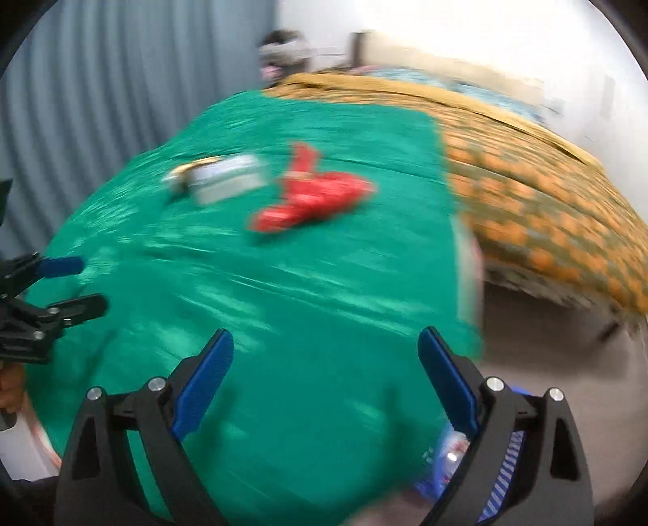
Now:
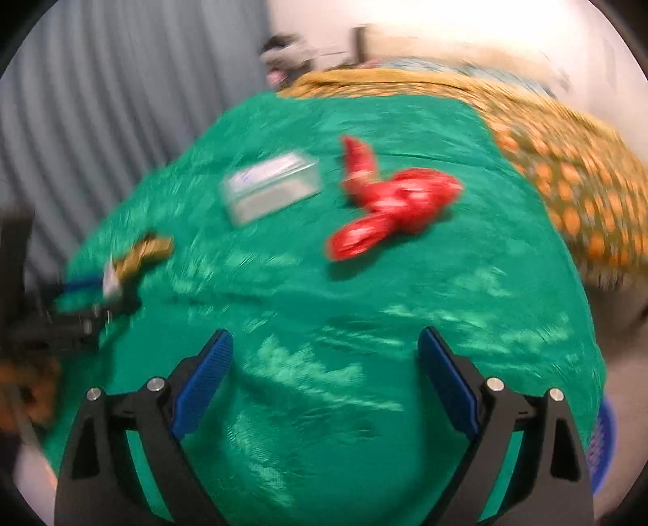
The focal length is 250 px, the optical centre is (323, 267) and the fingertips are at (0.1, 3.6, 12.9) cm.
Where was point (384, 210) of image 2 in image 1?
[299, 201]
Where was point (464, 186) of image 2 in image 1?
[379, 188]
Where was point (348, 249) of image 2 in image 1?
[263, 226]
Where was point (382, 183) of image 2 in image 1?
[304, 181]
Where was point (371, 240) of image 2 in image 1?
[284, 222]
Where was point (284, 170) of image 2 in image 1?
[240, 167]
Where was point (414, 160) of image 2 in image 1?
[348, 164]
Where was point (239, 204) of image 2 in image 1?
[201, 190]
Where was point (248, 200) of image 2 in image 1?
[208, 188]
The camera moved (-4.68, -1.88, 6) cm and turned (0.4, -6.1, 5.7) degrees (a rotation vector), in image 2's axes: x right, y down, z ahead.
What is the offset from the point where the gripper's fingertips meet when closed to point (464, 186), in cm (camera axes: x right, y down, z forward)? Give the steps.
Same point in image 1: (379, 188)
Lens distortion: too large to triangulate
Depth ~ 21.4 cm
Right of the camera ~ 14.2 cm
Down from the camera ~ -8.2 cm
Offset = (right, down, depth) - fingertips = (14.2, -8.2, 21.4) - (0.1, 3.6, 12.9) = (14.1, -11.8, 8.5) cm
Is that point where the fingertips would close? no
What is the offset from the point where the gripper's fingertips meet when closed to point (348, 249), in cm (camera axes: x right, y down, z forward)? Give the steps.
Same point in image 1: (263, 226)
Lens distortion: small
With the camera's turn undone = (263, 226) rotated by (-0.4, 6.1, -5.7) degrees = (287, 233)
Disparity in x = 287 - 348 = -61 px
Pixels from centre = 287 - 323 = -36 px
Depth = (focal length * move right - pixels from centre * move ahead) / disparity = (250 * (-4.68) - (-36) * 6) / (-61) = (-1170 - (-216)) / (-61) = -954 / (-61) = 15.6 cm
Right of the camera = (x - centre x) * depth / focal length = (348 - 323) * 15.6 / 250 = 1.6 cm
Down from the camera = (y - centre y) * depth / focal length = (249 - 267) * 15.6 / 250 = -1.1 cm
Offset = (right, down, depth) - fingertips = (1.6, -1.1, 15.6) - (0.1, 3.6, 12.9) = (1.5, -4.7, 2.7) cm
Is that point where the fingertips would close? no
